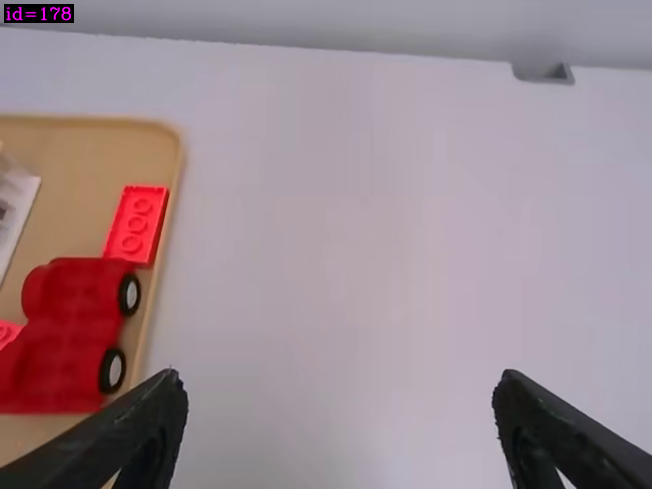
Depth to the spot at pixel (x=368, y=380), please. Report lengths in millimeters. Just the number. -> 258
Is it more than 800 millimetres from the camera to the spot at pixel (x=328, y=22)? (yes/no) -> No
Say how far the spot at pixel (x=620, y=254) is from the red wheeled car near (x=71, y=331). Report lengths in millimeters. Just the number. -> 398
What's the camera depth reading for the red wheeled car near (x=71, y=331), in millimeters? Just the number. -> 231
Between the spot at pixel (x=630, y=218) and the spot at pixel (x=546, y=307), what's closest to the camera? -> spot at pixel (x=546, y=307)
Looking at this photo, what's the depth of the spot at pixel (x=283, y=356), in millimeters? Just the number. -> 261
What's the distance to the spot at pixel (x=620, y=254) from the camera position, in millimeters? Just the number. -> 319
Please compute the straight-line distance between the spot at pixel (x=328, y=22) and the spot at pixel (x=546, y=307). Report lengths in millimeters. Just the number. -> 344
